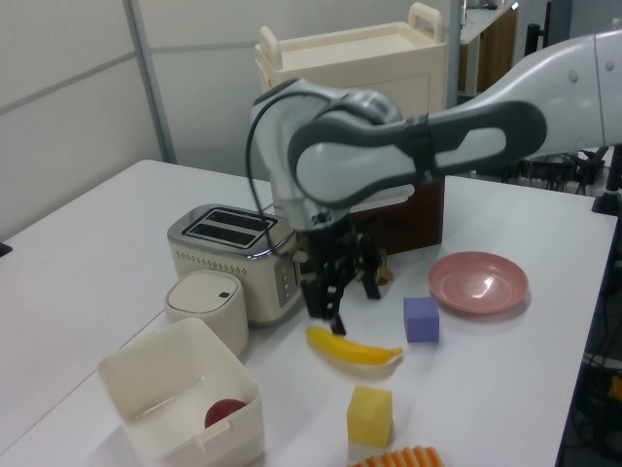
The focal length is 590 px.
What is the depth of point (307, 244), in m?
0.790
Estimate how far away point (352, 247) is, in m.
0.788
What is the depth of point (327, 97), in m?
0.694
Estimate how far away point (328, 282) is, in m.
0.800
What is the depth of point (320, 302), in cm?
78.2
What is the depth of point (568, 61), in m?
0.559
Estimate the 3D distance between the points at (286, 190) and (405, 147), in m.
0.208
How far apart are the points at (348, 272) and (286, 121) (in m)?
0.239
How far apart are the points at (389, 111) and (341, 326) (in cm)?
30.5
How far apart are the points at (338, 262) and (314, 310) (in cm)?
7.4
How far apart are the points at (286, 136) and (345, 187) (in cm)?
13.3
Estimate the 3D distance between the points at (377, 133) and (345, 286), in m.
0.288
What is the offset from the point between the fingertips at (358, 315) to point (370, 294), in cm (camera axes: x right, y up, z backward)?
2.1, 2.9, -2.5
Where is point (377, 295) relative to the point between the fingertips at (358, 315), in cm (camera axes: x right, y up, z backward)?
3.0, 2.8, -1.7
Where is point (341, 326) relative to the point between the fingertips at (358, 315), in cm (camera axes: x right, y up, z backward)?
-2.6, -0.9, 4.5
